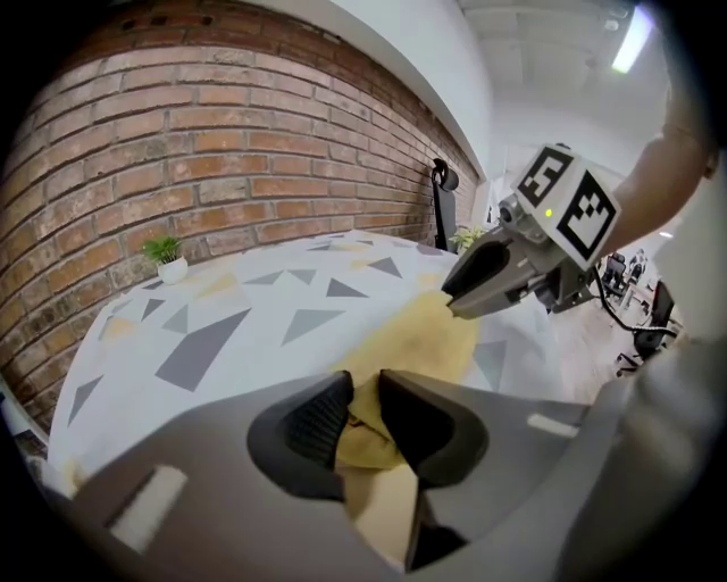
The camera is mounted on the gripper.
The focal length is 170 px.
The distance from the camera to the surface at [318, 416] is 67 mm.
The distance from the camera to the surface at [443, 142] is 891 mm.
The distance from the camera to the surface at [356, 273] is 293 mm.
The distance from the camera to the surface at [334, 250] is 404 mm.
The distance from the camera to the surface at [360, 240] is 504 mm.
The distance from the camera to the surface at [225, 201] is 297 mm.
